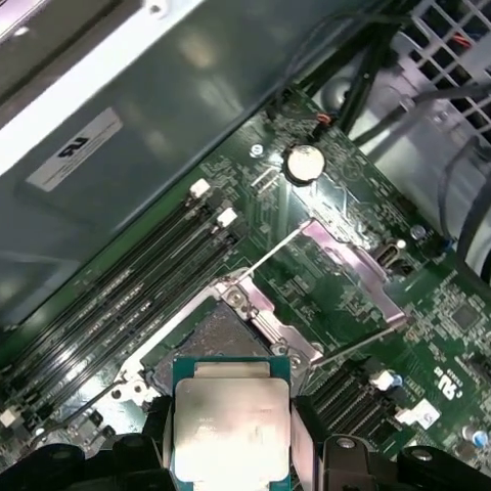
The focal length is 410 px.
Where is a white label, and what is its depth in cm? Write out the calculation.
Pixel: (70, 158)
Endpoints: (37, 186), (117, 114)
Span in the image = √((117 - 37)² + (186 - 114)²) = 108 px
Physical span ≈ 3.0 cm
Distance from the camera = focal length × physical span / span in the image = 410 × 3.0 / 108 = 11.4 cm
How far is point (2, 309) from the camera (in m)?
0.189
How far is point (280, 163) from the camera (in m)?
0.228
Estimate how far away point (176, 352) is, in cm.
21.8
